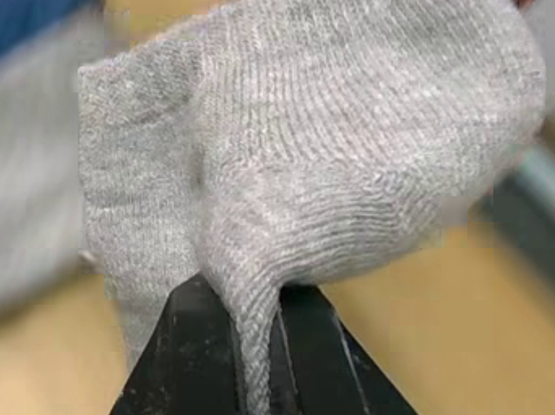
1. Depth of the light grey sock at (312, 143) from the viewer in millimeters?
The light grey sock at (312, 143) sits 90 mm from the camera.
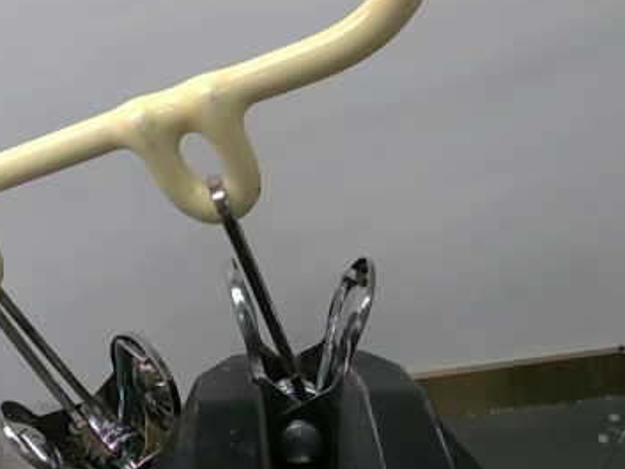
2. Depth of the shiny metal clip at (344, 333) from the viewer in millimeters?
The shiny metal clip at (344, 333) sits 103 mm from the camera.
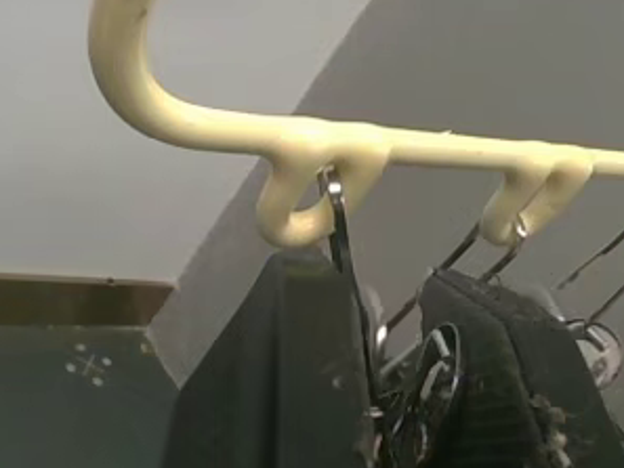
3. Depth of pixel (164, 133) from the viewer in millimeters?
Pixel (164, 133) sits 99 mm from the camera.
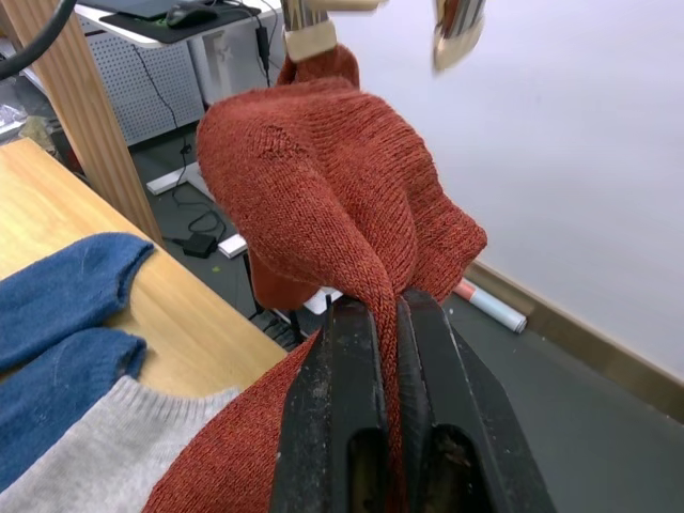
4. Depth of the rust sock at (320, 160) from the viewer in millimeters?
The rust sock at (320, 160) sits 119 mm from the camera.
